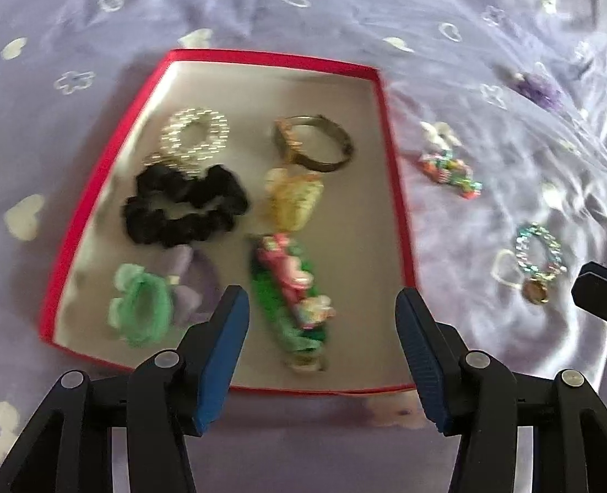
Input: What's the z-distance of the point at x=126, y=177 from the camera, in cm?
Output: 22.6cm
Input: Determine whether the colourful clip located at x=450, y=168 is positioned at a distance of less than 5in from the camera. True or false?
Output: false
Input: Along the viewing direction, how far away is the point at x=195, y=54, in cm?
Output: 28.5cm
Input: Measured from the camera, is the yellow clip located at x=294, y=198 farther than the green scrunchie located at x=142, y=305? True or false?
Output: true
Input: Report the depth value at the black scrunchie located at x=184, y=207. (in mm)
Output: 218mm
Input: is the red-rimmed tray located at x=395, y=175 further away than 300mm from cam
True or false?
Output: false
